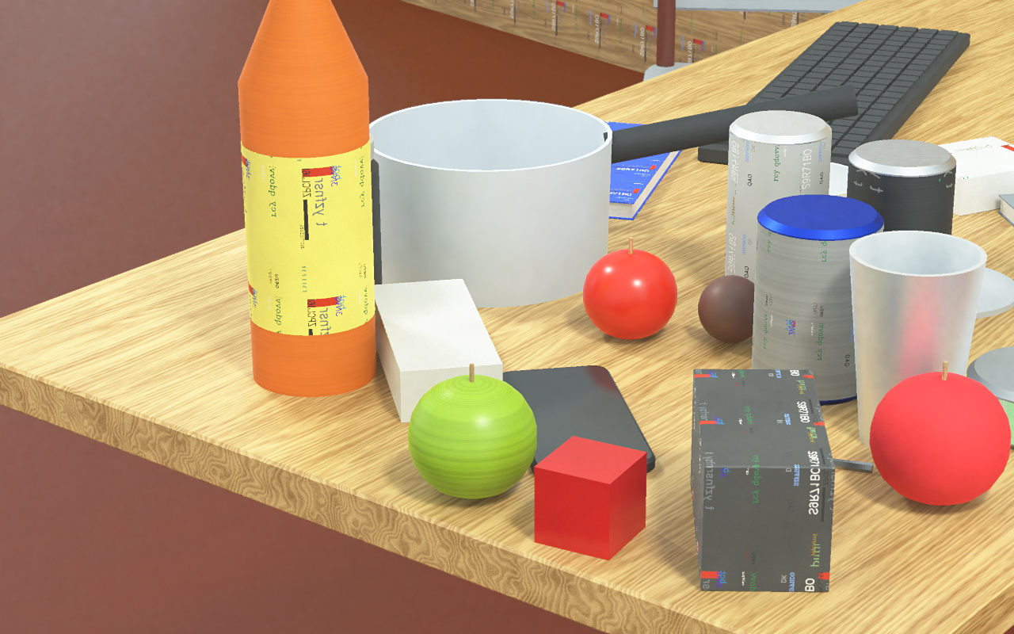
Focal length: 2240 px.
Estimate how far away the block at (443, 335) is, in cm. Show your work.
Physical size: about 6.7 cm
Edges: (379, 357), (483, 322)
Size in the image = sqrt((483 - 379)^2 + (357 - 322)^2) = 110 px
Depth = focal length * physical size / size in the image = 2240 * 6.7 / 110 = 136.4 cm
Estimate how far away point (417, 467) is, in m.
1.207
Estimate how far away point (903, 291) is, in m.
1.217
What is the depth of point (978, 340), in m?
1.426
